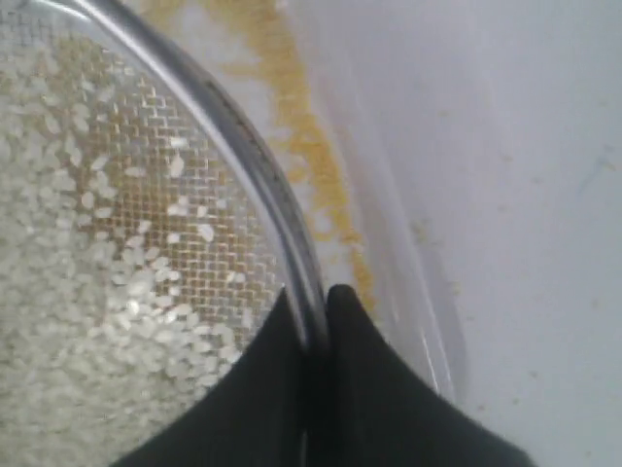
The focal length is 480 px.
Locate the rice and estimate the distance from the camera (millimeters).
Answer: (x=79, y=292), 154 mm
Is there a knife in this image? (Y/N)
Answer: N
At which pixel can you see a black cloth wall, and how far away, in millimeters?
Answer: I don't see a black cloth wall.
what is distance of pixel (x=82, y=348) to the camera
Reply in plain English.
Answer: The distance from the camera to pixel (x=82, y=348) is 155 mm.
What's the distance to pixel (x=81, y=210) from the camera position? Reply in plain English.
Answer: The depth at pixel (x=81, y=210) is 150 mm.
